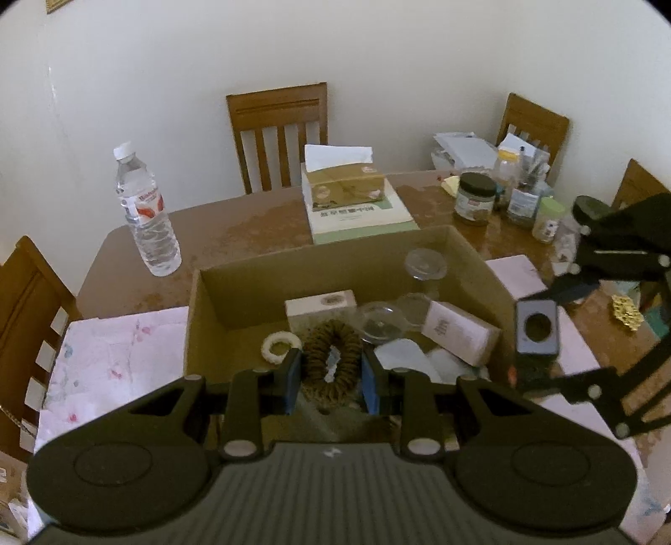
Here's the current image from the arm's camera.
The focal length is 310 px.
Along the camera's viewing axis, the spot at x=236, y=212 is 587 millimeters out.
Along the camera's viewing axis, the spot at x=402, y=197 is 598 millimeters out.
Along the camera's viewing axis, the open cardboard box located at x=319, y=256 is 328 millimeters out.
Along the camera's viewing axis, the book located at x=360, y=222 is 500 millimeters out.
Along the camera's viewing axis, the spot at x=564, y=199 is 1016 millimeters out.
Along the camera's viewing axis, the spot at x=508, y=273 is 426 millimeters out.
